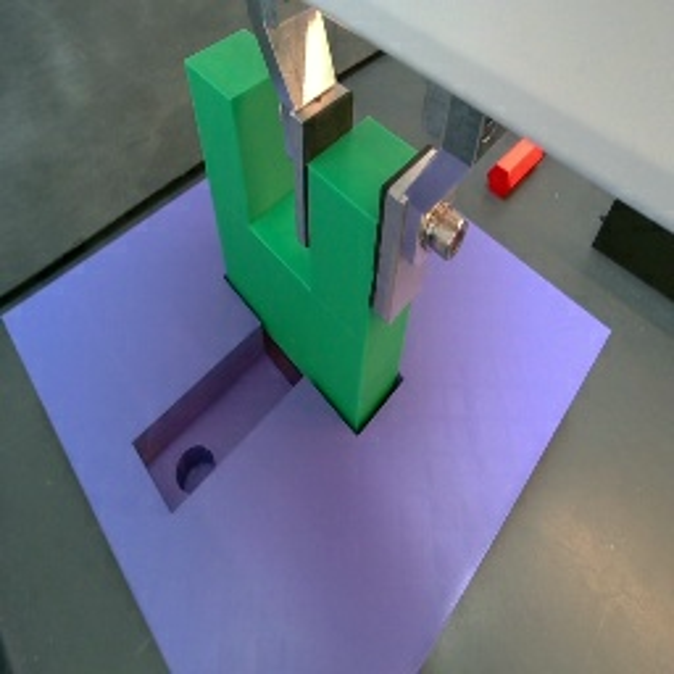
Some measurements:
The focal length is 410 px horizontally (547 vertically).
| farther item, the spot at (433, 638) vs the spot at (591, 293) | The spot at (591, 293). |
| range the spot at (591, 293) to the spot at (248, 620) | 288 millimeters. |
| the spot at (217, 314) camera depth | 218 millimeters. |
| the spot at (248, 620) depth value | 151 millimeters. |
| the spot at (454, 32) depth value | 70 millimeters. |
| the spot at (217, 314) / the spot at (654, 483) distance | 256 millimeters. |
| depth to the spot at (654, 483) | 234 millimeters. |
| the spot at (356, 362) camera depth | 165 millimeters. |
